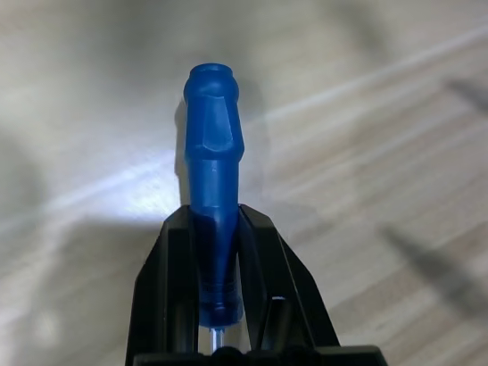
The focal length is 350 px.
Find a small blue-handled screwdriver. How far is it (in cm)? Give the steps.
Location: (215, 162)
Endpoints: (212, 63), (216, 327)
Apparent size = sqrt((216 - 212)^2 + (327 - 63)^2) = 264 px
Physical size ≈ 9.0 cm
Distance from the camera = focal length * physical size / apparent size = 350 * 9.0 / 264 = 11.9 cm
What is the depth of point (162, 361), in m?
0.061
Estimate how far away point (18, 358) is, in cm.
13.7
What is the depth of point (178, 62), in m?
0.156
